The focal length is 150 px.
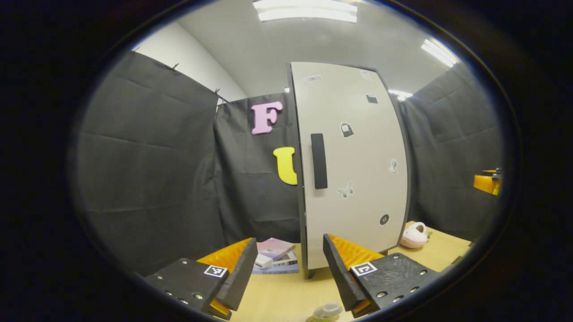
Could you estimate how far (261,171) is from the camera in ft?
3.308

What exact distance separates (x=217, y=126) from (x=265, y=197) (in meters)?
0.790

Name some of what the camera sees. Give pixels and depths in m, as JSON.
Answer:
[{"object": "cabinet", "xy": [353, 165], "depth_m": 0.357}]

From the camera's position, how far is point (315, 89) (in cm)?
40.1

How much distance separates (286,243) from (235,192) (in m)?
0.550

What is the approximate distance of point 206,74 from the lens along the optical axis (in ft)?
4.320

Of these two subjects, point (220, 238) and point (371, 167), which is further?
point (220, 238)

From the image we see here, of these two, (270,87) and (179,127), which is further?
(270,87)

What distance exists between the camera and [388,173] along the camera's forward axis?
348mm

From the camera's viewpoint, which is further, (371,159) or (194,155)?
(194,155)

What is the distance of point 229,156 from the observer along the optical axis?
3.325 ft

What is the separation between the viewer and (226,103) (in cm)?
121.0

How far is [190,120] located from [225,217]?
85.1 cm

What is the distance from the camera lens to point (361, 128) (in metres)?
0.371

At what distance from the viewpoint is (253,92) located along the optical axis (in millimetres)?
2321

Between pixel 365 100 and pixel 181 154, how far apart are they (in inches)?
39.91

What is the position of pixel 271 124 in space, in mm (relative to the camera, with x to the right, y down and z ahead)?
(-128, -364, 1139)

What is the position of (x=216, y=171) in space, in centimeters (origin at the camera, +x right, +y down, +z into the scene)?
(-52.4, 7.4, 98.7)
